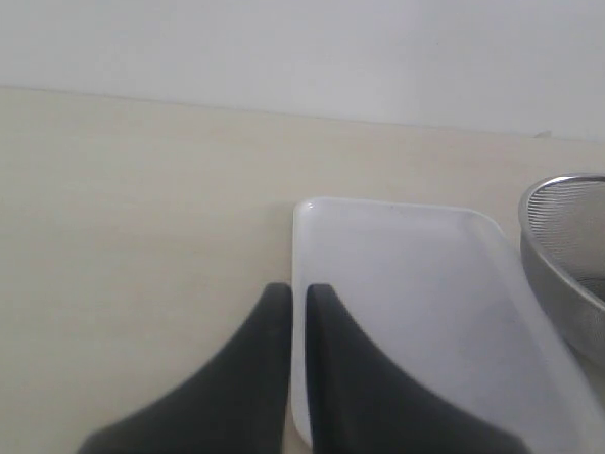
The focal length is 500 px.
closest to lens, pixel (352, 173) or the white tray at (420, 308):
the white tray at (420, 308)
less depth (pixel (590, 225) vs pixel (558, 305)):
pixel (558, 305)
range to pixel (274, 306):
10 cm
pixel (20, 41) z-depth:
57 cm
